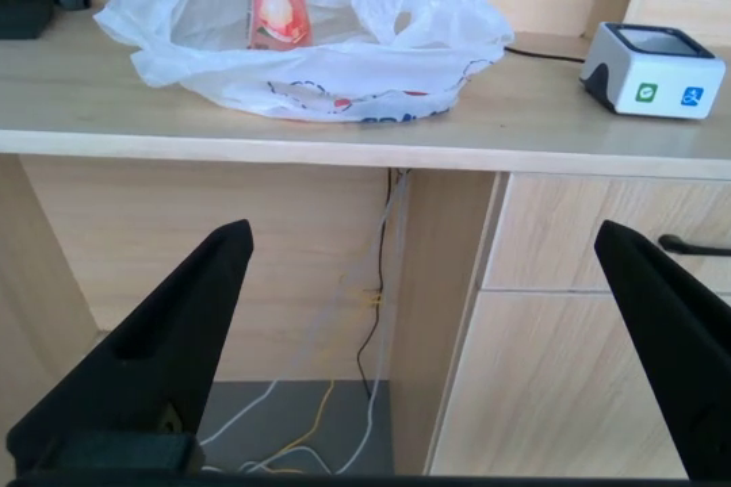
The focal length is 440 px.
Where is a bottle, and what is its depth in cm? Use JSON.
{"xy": [279, 25], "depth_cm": 42.5}
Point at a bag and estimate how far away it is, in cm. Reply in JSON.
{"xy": [393, 60], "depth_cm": 37.7}
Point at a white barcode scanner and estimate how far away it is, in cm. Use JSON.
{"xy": [653, 75], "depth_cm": 42.2}
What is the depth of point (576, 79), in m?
0.512
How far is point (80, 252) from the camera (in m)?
0.977
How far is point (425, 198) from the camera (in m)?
0.709
